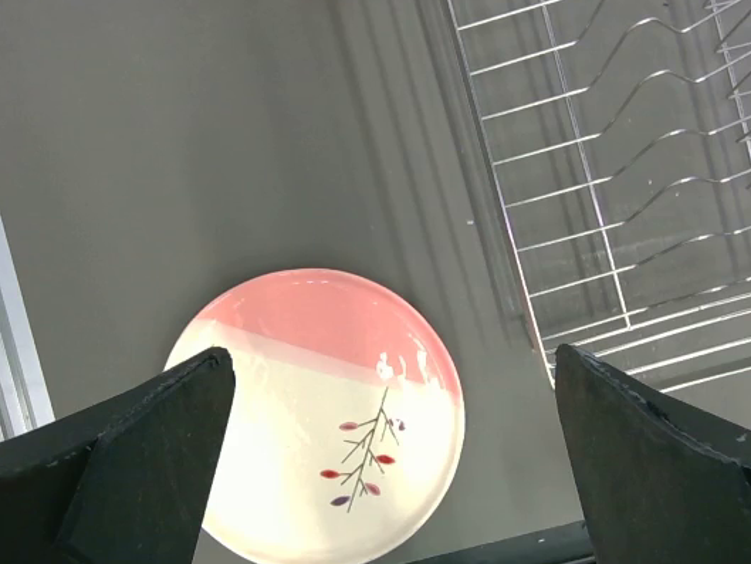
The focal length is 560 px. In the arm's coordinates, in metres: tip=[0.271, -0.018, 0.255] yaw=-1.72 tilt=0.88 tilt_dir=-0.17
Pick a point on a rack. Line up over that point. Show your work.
Rack: at (650, 91)
Going straight down, the gripper lands at: (388, 320)
Gap right in the picture ≈ 0.182 m
Gap up in the picture ≈ 0.157 m
Picture right, in the arm's axes = (cos(yaw), sin(yaw)) = (cos(-1.72), sin(-1.72)) = (-0.149, -0.989)
Picture up, in the arm's axes = (-sin(yaw), cos(yaw)) = (0.989, -0.149)
Move = gap right * picture right + gap up * picture up = 0.182 * (-0.149, -0.989) + 0.157 * (0.989, -0.149) = (0.128, -0.203) m
New position = tip + move = (0.271, -0.018) + (0.128, -0.203) = (0.399, -0.221) m
Length of the move = sqrt(0.128^2 + (-0.203)^2) = 0.240 m
Lined up before the move (within 0.02 m)? 0.240 >= 0.02, so no
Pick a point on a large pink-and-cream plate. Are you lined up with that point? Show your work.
Large pink-and-cream plate: at (344, 442)
Going straight down, the gripper lands at: (388, 320)
Gap right in the picture ≈ -0.031 m
Gap up in the picture ≈ -0.085 m
Picture right, in the arm's axes = (cos(yaw), sin(yaw)) = (cos(-1.72), sin(-1.72)) = (-0.149, -0.989)
Picture up, in the arm's axes = (-sin(yaw), cos(yaw)) = (0.989, -0.149)
Move = gap right * picture right + gap up * picture up = -0.031 * (-0.149, -0.989) + (-0.085) * (0.989, -0.149) = (-0.079, 0.043) m
New position = tip + move = (0.271, -0.018) + (-0.079, 0.043) = (0.192, 0.025) m
Length of the move = sqrt((-0.079)^2 + 0.043^2) = 0.090 m
Lined up (within 0.02 m)? 0.090 >= 0.02, so no
